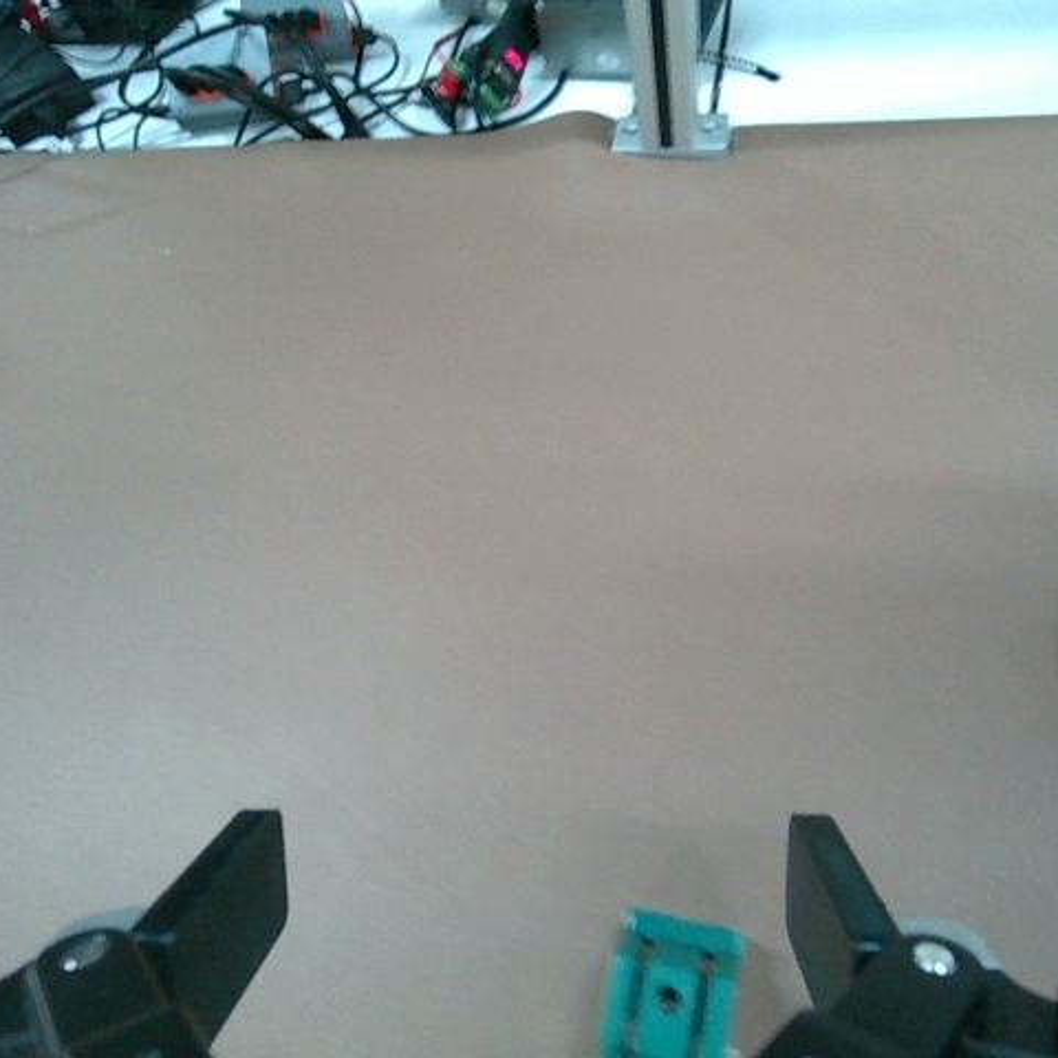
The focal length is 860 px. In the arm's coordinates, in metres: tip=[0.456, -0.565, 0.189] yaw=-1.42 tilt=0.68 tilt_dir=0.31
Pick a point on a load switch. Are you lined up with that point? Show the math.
Load switch: pixel (671, 992)
Going straight down, the gripper lands at: (620, 960)
Error right in the picture ≈ 0.017 m
Error up in the picture ≈ -0.011 m
Picture right, in the arm's axes = (cos(yaw), sin(yaw)) = (cos(-1.42), sin(-1.42)) = (0.150, -0.989)
Picture up, in the arm's axes = (-sin(yaw), cos(yaw)) = (0.989, 0.150)
Move = error right · picture right + error up · picture up = 0.017 · (0.150, -0.989) + (-0.011) · (0.989, 0.150) = (-0.008, -0.018) m
New position = tip + move = (0.456, -0.565) + (-0.008, -0.018) = (0.448, -0.583) m
Length of the move = √((-0.008)² + (-0.018)²) = 0.01970 m
Lined up (within 0.02 m)? 0.01970 < 0.02, so yes
